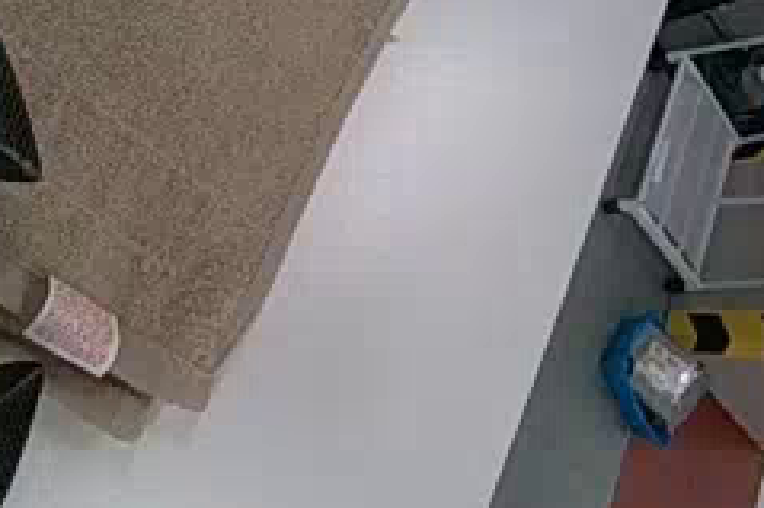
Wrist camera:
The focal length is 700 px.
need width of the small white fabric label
Approx. 1.8 centimeters.
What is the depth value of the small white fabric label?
Approx. 20.3 centimeters.
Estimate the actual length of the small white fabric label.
Approx. 2.6 centimeters.
